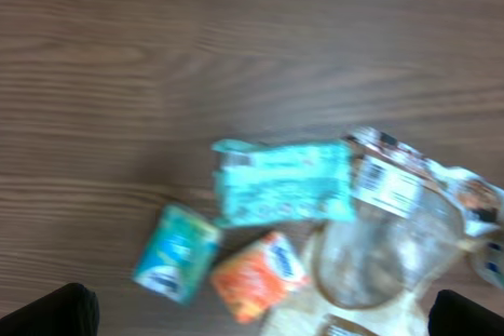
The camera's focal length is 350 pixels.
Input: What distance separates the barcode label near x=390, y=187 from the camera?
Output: Roughly 300 mm from the viewpoint.
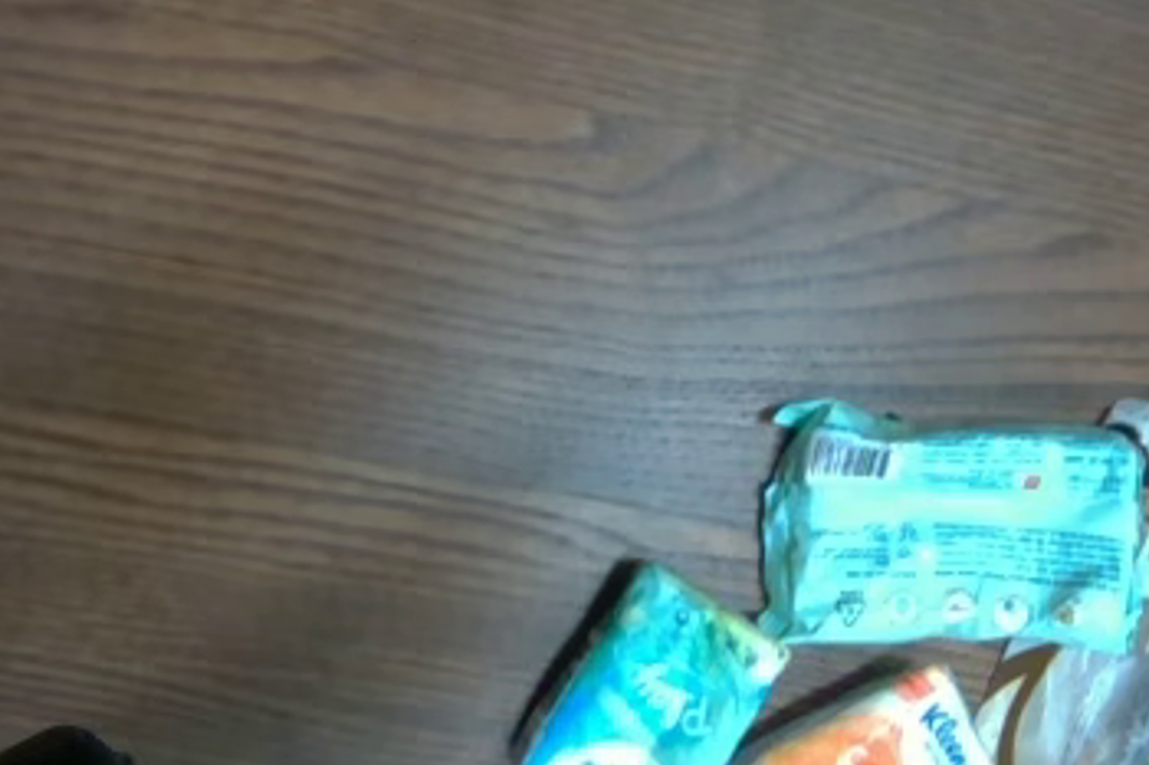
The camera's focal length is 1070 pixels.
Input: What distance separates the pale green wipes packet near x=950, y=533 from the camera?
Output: Roughly 331 mm from the viewpoint.
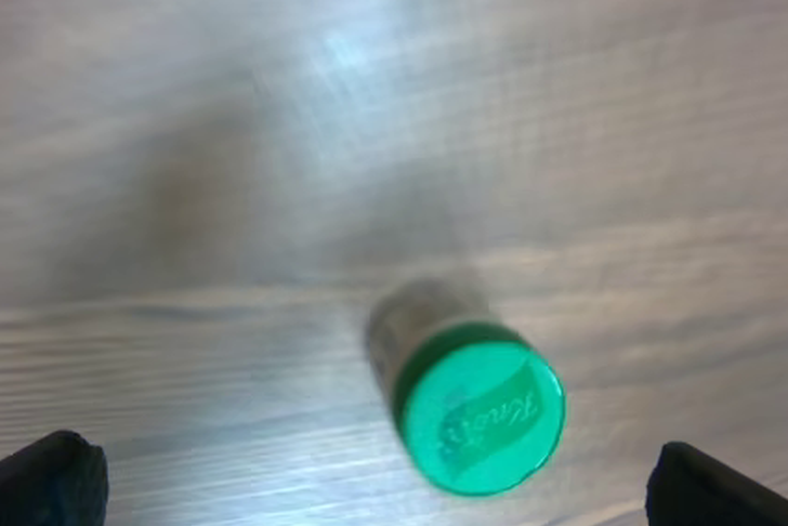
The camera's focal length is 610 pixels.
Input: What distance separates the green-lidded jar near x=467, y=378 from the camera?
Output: Roughly 219 mm from the viewpoint.
